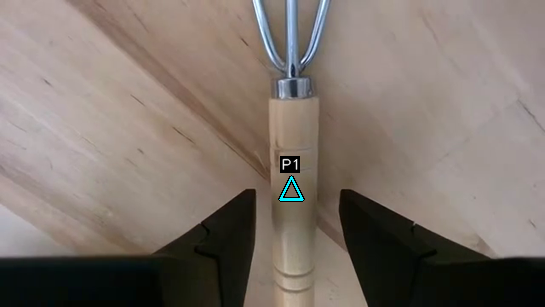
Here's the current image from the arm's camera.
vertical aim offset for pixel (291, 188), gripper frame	up by 0.4 inches
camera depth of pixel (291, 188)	3.9 inches
